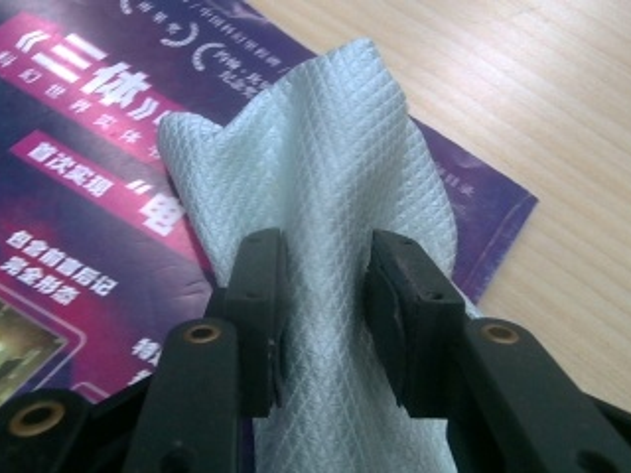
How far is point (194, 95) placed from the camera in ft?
0.445

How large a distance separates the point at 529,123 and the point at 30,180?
17.4cm

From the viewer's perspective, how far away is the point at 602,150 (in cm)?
17.1

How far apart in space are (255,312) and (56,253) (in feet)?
0.231

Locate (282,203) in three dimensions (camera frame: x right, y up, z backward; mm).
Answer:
(-8, 7, -97)

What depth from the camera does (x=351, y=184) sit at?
91mm

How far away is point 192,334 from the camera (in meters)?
0.065

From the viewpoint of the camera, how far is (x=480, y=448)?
6.3 centimetres

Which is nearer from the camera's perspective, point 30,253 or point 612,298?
point 30,253

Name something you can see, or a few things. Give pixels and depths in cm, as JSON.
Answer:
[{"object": "white cloth", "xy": [332, 168], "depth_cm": 9.0}]

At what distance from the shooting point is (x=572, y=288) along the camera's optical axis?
0.462 feet

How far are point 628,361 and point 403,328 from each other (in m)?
0.099

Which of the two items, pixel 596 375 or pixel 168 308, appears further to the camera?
pixel 596 375

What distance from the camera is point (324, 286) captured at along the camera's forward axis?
0.284 feet

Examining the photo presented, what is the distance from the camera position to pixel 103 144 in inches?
4.85

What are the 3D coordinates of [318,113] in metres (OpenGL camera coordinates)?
(0.000, 0.027, -0.094)

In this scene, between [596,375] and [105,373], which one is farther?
[596,375]

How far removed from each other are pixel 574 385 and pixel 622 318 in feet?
0.333
